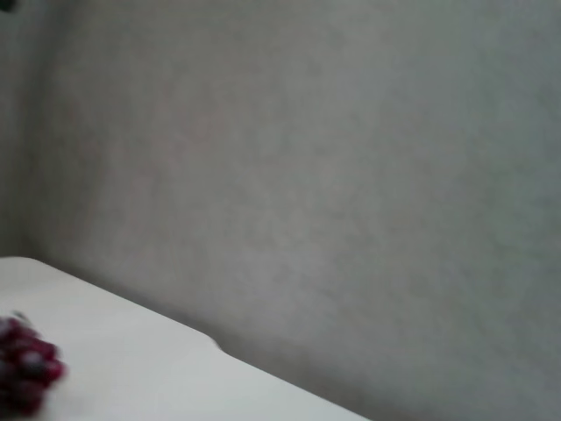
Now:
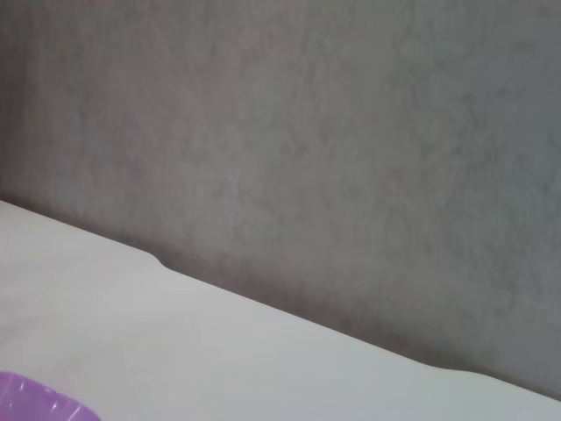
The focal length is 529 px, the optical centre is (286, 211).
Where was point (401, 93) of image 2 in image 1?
[473, 191]
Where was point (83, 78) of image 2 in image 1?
[153, 159]
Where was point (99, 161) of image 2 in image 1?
[162, 239]
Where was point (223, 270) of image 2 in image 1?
[280, 357]
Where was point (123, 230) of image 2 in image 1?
[181, 307]
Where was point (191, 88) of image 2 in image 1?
[257, 173]
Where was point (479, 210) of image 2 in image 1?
out of view
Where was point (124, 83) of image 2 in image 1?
[192, 166]
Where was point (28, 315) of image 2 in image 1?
[93, 405]
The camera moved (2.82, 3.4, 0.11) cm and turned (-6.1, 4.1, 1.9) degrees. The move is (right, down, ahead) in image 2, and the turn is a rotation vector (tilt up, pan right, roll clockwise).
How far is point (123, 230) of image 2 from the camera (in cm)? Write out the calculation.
Match in image 1: (181, 307)
Lens distortion: small
Without the rotation = (181, 307) rotated by (6.1, -4.1, -1.9) degrees = (145, 255)
Disparity in y = 255 - 230 = 25 px
Pixels from centre = 255 - 211 = 44 px
Depth = (focal length · move down - pixels from centre · move ahead) / disparity = (529 · 3.4 - 44 · 0.11) / 25 = (1798.6 - 4.84) / 25 = 1793.76 / 25 = 71.8 cm
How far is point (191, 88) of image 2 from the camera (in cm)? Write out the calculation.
Match in image 1: (257, 173)
Lens distortion: small
Without the rotation = (257, 173) rotated by (6.1, -4.1, -1.9) degrees = (216, 117)
Disparity in y = 117 - 88 = 29 px
Pixels from centre = 117 - 211 = -94 px
Depth = (focal length · move down - pixels from centre · move ahead) / disparity = (529 · 3.4 - (-94) · 0.11) / 29 = (1798.6 - (-10.34)) / 29 = 1808.94 / 29 = 62.4 cm
